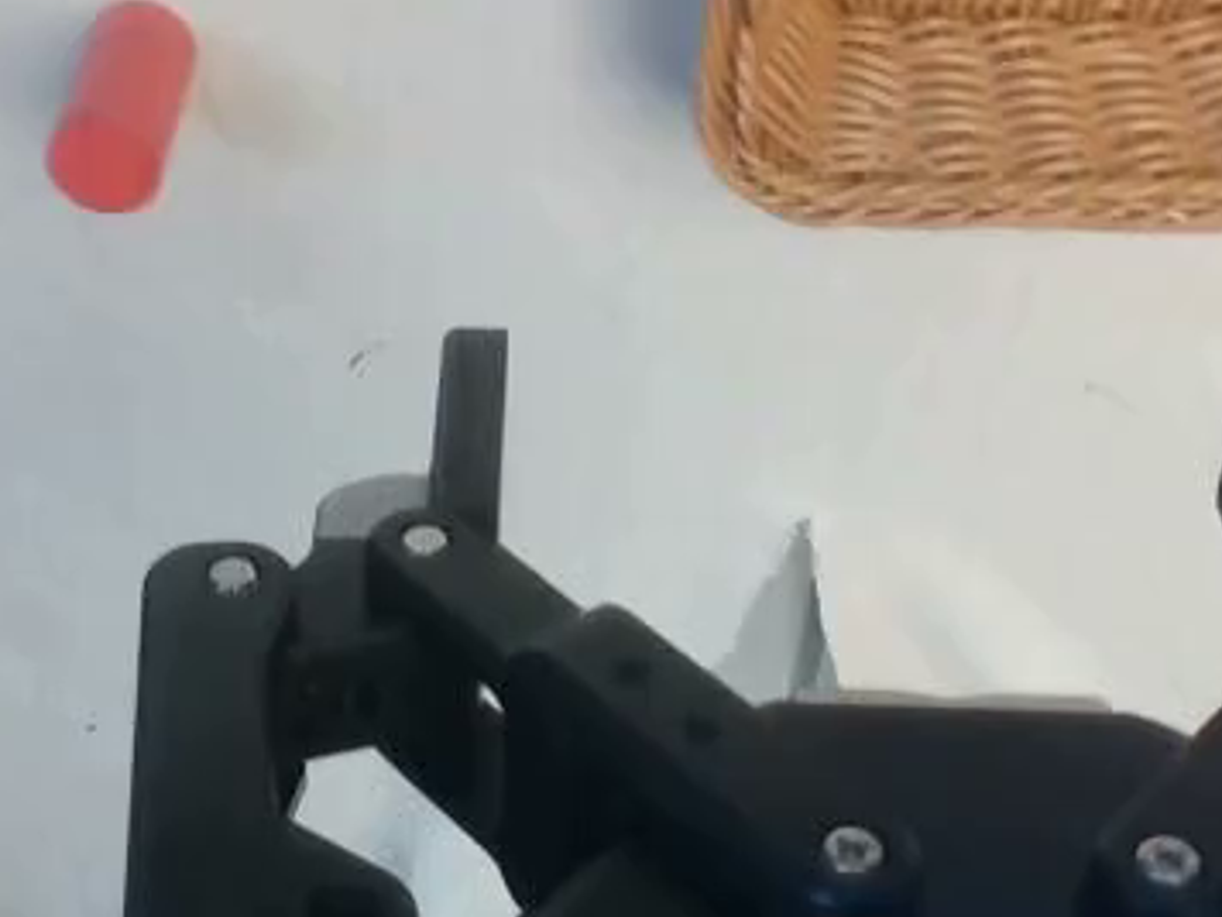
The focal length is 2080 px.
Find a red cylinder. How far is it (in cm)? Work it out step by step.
Location: (125, 101)
Edge pixels: (65, 87), (179, 123)
Apparent size = √((179 − 65)² + (123 − 87)²) = 120 px
True size ≈ 3.0 cm
Distance from the camera = focal length × true size / apparent size = 2080 × 3.0 / 120 = 52.0 cm
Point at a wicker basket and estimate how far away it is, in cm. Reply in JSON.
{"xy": [1110, 73], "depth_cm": 54.6}
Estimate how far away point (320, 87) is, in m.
0.588
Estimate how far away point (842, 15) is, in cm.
55.0
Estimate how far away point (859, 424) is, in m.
0.669
